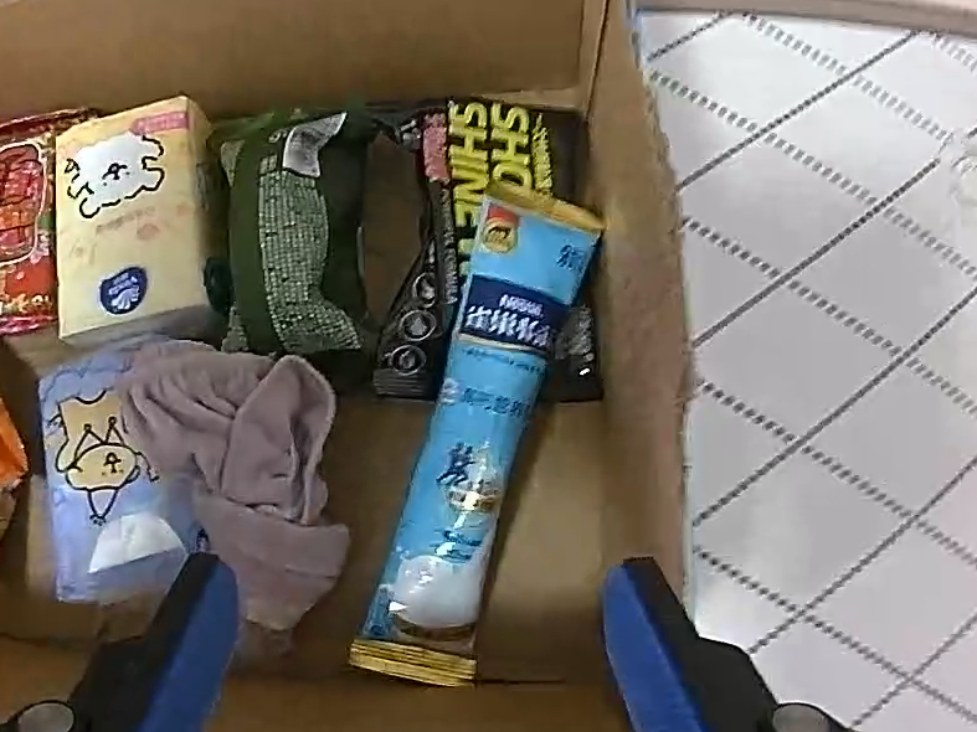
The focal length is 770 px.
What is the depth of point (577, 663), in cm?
26.4
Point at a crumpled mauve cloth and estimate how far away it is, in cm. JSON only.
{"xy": [263, 474], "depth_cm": 24.7}
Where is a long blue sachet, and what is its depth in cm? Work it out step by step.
Position in the image: (488, 427)
Edges: (407, 681), (549, 199)
Span in pixels = sqrt((549 - 407)^2 + (681 - 199)^2) = 502 px
Physical span: about 17.5 cm
Depth = focal length * physical span / span in pixels = 770 * 17.5 / 502 = 26.8 cm
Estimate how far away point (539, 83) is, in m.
0.303
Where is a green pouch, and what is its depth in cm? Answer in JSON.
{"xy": [293, 240], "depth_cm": 25.9}
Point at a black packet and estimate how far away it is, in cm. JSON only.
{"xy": [498, 151], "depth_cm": 27.7}
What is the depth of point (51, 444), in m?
0.279
